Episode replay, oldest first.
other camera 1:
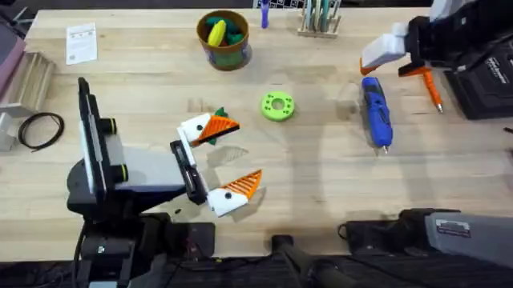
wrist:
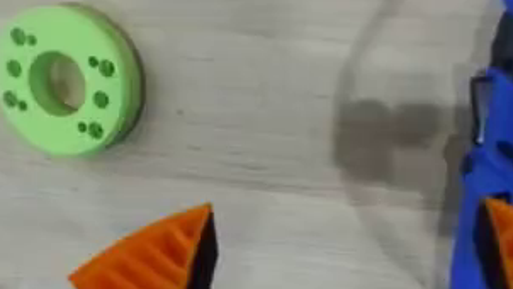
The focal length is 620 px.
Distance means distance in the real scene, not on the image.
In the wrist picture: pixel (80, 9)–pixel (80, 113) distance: 2.4in
